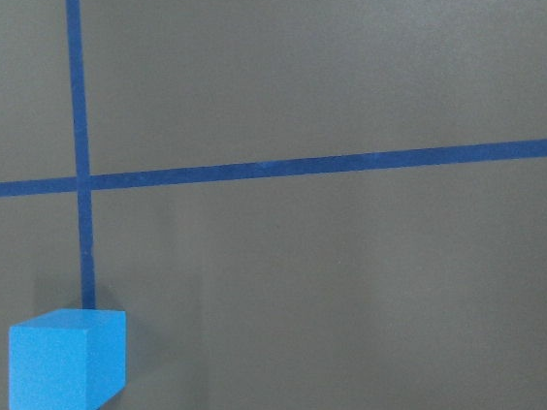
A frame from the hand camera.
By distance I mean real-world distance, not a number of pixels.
Input: Work out how far point 514,210 is from point 33,313.
Output: 0.317 m
Input: Quick one: depth of point 514,210?
Output: 0.258 m
Input: Could you check if point 385,139 is closer to the camera than 0.1 m?
Output: no
Input: Give the depth of point 263,269 relative to the camera.
Output: 0.282 m
Input: Any idea how far point 415,10 is from point 263,269?
Output: 0.182 m
Input: What's the camera's distance to point 415,10?
Output: 0.268 m
Input: What's the depth of point 77,128 in this frame?
Output: 0.303 m
Input: Point 33,313 is how far from the camera?
Output: 0.308 m
